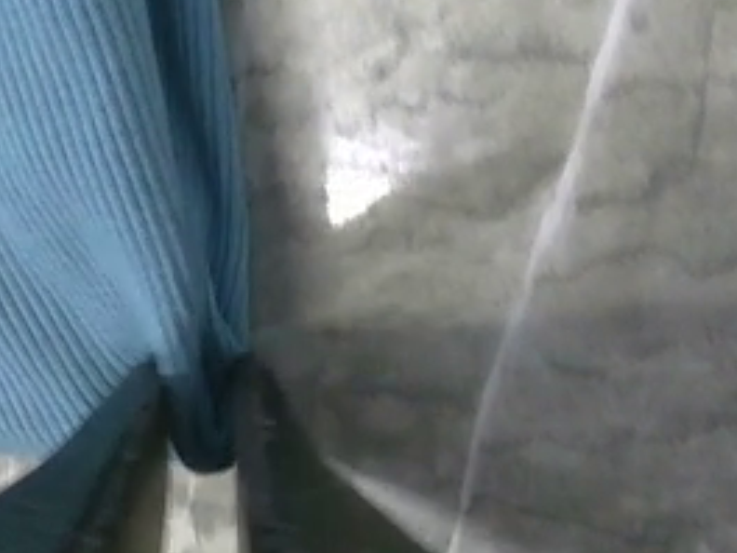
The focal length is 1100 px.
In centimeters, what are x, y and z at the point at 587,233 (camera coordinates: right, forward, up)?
(2.3, 12.1, 0.5)

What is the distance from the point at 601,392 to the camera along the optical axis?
12.8 cm

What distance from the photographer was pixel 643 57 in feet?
0.366

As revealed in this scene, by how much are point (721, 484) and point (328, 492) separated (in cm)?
5.0

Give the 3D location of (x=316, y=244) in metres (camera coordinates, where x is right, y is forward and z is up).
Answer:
(-0.007, 0.137, 0.004)

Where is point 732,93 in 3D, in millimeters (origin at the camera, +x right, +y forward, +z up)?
(35, 109, 18)

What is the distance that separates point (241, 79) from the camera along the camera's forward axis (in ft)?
0.435

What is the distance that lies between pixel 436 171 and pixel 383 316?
21mm

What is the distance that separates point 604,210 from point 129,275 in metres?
0.054

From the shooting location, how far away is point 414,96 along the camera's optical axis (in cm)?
12.3

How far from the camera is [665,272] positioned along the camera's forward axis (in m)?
0.119

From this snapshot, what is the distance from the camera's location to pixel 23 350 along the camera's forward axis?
141mm

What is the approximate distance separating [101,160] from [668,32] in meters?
0.061

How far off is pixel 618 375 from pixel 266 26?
0.057 m

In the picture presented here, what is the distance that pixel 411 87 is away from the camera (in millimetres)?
123

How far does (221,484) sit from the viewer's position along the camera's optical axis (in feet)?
0.528

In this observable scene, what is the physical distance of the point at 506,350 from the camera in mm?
131

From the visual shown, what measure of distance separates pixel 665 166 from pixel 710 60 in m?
0.012

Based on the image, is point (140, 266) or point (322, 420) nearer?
point (140, 266)
